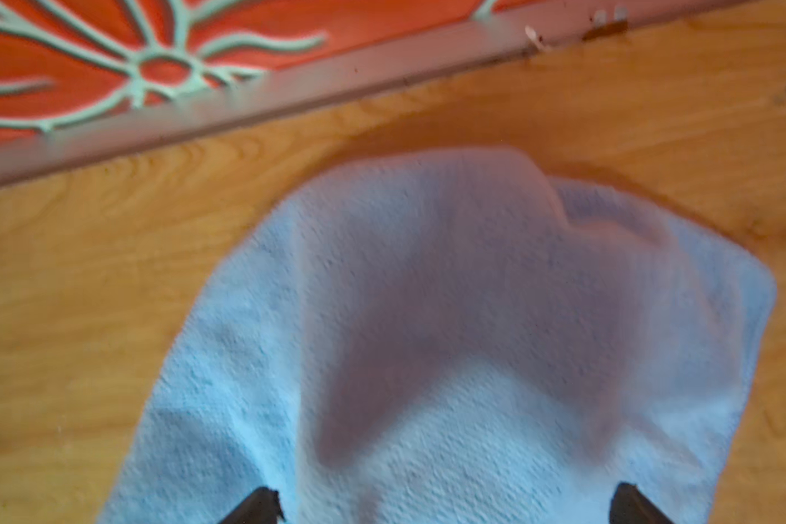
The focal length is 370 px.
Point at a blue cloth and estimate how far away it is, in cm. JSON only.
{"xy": [500, 315], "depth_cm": 12.1}
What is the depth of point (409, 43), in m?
0.17
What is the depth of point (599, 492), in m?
0.12
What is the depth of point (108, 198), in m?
0.18
